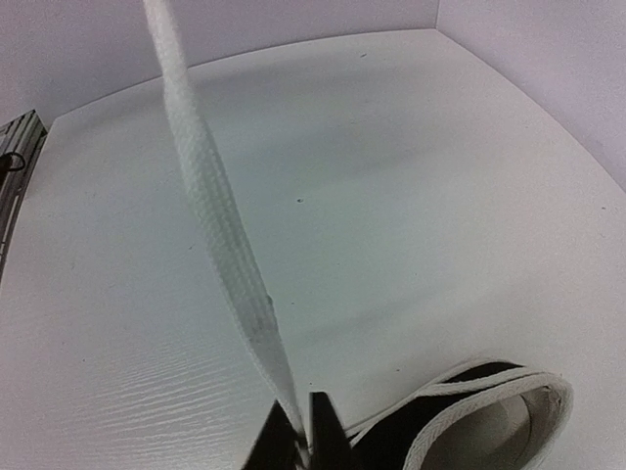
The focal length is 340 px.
| farther from camera (pixel (431, 263) vs pixel (505, 191)) | pixel (505, 191) |
| farther from camera (pixel (79, 50) vs pixel (599, 197)) | pixel (79, 50) |
| farther from camera (pixel (236, 234) vs pixel (497, 394)) | pixel (236, 234) |
| distance camera to pixel (537, 363) | 18.7 centimeters |
